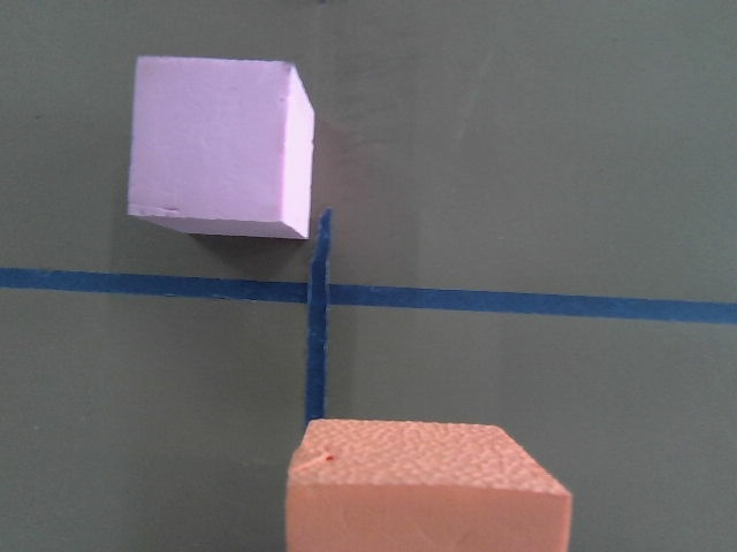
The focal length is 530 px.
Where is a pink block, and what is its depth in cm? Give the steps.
Pixel: (372, 485)
Edge pixels: (288, 485), (562, 485)
Apparent size = 562 - 288 = 274 px
Physical size ≈ 5.3 cm
Distance from the camera = focal length · physical size / apparent size = 530 · 5.3 / 274 = 10.3 cm
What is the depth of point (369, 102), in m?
0.25
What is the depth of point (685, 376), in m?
0.24
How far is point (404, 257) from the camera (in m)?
0.24
